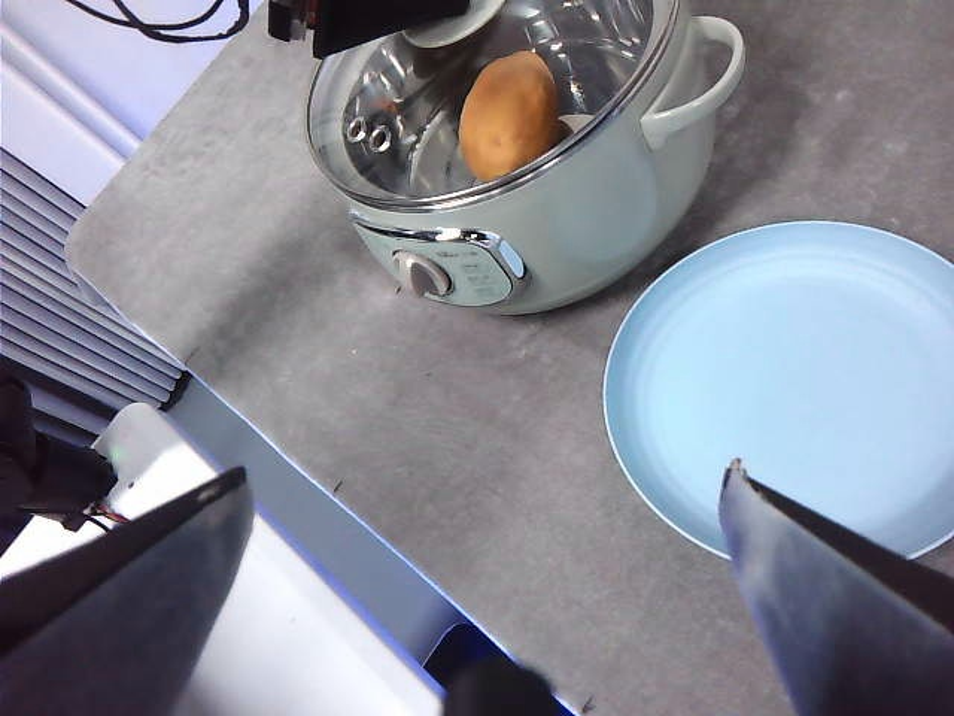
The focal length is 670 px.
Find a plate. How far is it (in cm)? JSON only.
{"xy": [790, 349], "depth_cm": 38.0}
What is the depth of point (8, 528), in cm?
57.1
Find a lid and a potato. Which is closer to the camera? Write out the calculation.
Lid: pixel (385, 103), depth ≈ 47.8 cm
Potato: pixel (509, 118), depth ≈ 42.1 cm
Depths: 42.1 < 47.8
Closer to the camera: potato
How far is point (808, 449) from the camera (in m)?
0.353
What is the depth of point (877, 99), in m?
0.433
